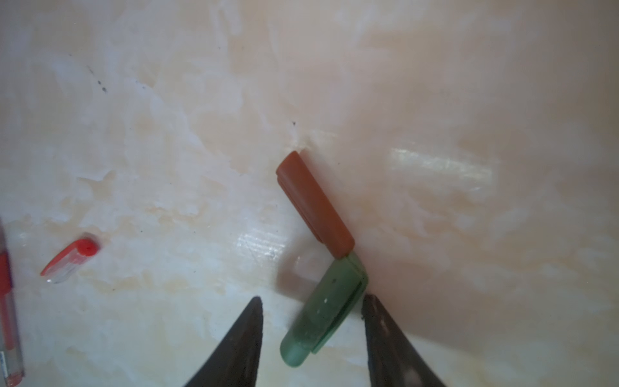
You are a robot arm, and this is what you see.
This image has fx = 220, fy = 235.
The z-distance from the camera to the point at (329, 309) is 9.0 cm.
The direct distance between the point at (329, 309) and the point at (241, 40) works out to 10.9 cm.
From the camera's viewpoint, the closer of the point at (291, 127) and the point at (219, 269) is the point at (291, 127).
